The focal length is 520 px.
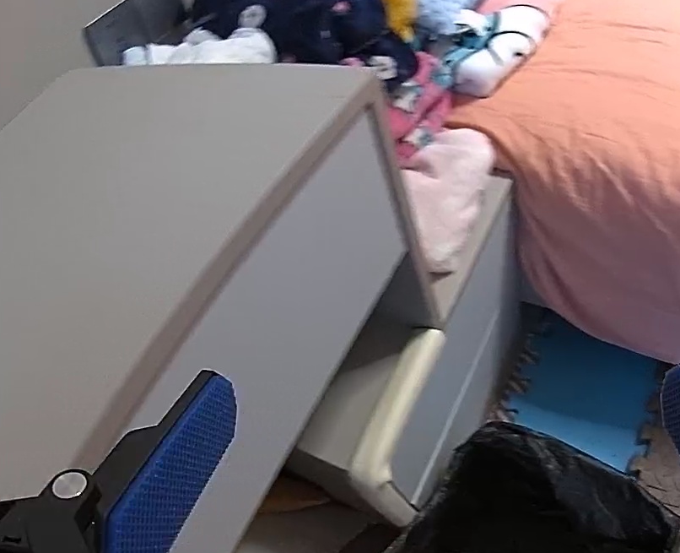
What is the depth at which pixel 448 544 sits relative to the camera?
2.482ft

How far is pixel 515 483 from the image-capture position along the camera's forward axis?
744 mm

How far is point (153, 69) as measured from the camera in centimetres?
48.3

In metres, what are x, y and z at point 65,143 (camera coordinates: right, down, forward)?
(-0.267, -0.116, 0.434)

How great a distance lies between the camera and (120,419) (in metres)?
0.232

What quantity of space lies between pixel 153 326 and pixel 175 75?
0.977 ft

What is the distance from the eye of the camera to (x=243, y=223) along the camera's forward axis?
0.280m

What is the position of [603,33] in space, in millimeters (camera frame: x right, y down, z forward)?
(477, -452, 797)

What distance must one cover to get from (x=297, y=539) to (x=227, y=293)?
59.5 cm

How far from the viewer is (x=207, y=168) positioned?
323mm

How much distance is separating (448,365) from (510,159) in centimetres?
30.2

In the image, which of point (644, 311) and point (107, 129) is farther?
point (644, 311)

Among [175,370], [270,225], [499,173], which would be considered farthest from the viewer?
[499,173]

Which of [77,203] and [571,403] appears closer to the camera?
[77,203]

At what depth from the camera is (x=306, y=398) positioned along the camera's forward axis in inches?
15.01

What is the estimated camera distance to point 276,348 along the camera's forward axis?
0.334 metres

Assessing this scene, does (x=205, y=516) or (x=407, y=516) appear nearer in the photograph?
(x=205, y=516)

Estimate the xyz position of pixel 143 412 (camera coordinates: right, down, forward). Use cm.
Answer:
(-10.2, 6.9, 24.4)

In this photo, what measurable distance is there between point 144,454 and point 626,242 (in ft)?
2.366

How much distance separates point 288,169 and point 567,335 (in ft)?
2.773

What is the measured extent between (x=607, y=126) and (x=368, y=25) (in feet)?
1.216

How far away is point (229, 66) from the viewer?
0.426 m

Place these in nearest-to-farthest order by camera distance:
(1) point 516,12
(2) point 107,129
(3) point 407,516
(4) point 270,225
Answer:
1. (4) point 270,225
2. (2) point 107,129
3. (3) point 407,516
4. (1) point 516,12
